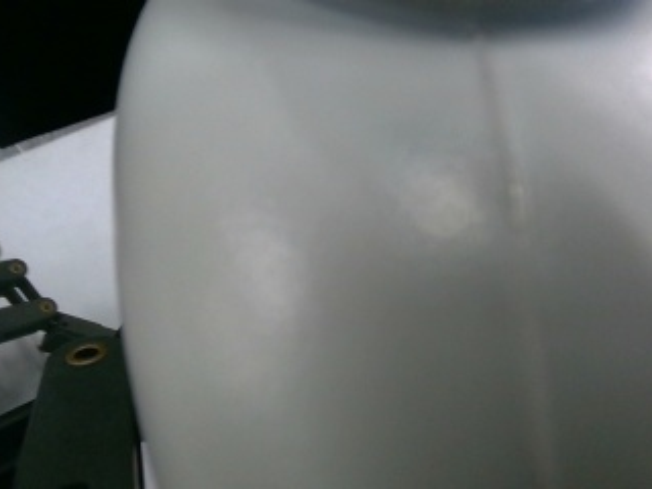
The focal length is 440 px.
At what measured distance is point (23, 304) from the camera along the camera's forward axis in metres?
0.19

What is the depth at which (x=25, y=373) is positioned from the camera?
0.721ft

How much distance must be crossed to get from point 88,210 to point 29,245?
0.140 ft

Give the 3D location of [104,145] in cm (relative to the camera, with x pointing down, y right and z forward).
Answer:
(-7.8, -17.4, 33.7)

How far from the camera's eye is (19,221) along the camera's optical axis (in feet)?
0.93

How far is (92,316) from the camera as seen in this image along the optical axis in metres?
0.24

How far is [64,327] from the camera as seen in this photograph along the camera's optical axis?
198mm

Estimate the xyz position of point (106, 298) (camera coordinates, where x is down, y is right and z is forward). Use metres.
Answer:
(0.032, -0.129, 0.251)

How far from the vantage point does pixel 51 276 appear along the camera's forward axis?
0.26 metres

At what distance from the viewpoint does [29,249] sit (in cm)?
27.0

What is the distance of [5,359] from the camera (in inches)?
8.80

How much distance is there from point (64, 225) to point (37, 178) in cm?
5.7

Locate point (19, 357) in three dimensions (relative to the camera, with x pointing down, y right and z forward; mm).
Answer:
(61, -165, 225)

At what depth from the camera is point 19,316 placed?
0.18 metres
